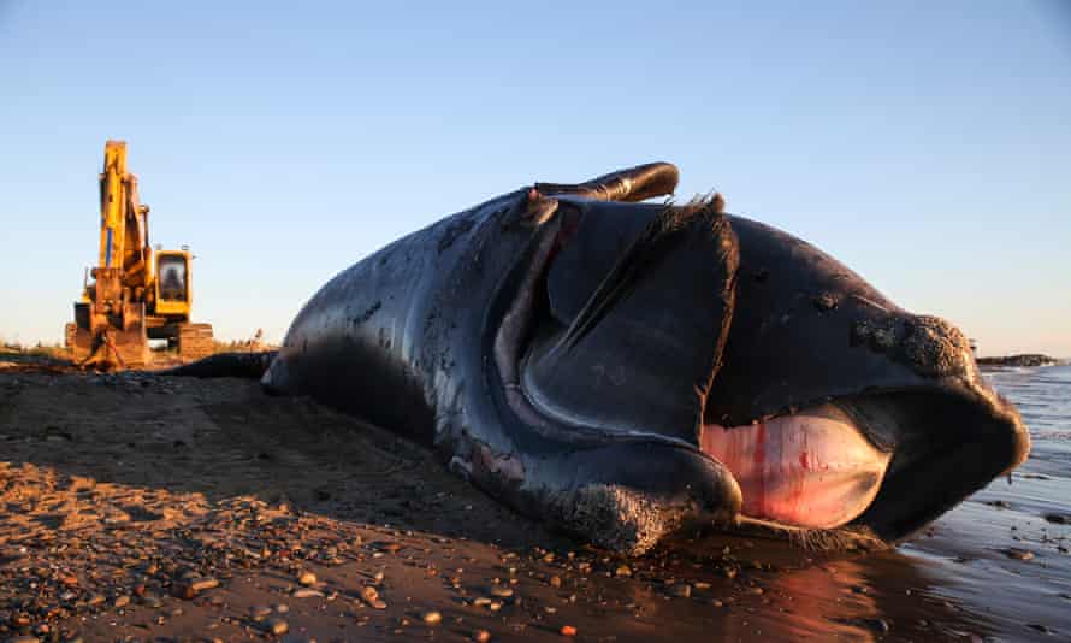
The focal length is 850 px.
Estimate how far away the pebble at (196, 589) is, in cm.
226.0
